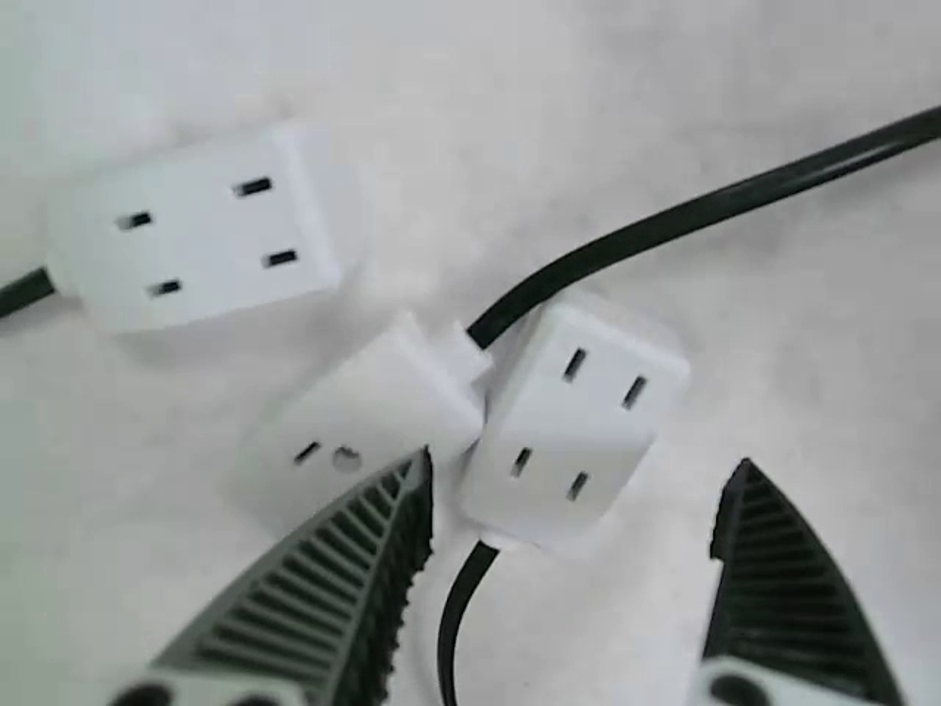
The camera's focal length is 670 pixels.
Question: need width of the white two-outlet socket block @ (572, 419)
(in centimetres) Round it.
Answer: 3 cm

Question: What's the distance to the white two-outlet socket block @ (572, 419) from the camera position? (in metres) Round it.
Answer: 0.12 m

